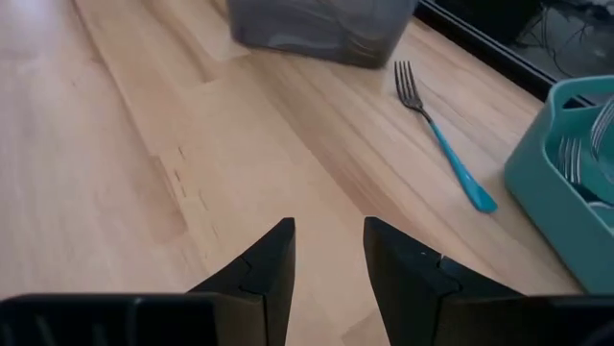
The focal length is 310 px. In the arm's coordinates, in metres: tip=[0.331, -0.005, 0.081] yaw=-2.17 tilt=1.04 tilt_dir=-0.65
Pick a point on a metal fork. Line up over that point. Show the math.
Metal fork: pixel (570, 145)
Spot straight below the gripper: (308, 306)
Gap right in the image ≈ 0.232 m
Gap up in the image ≈ 0.137 m
Image right, in the arm's axes = (cos(yaw), sin(yaw)) = (cos(-2.17), sin(-2.17)) = (-0.564, -0.826)
Image up, in the arm's axes = (-sin(yaw), cos(yaw)) = (0.826, -0.564)
Move = gap right * image right + gap up * image up = 0.232 * (-0.564, -0.826) + 0.137 * (0.826, -0.564) = (-0.018, -0.269) m
New position = tip + move = (0.331, -0.005) + (-0.018, -0.269) = (0.313, -0.274) m
Distance to move = sqrt((-0.018)^2 + (-0.269)^2) = 0.270 m
Already lined up (within 0.02 m)? 0.270 >= 0.02, so no
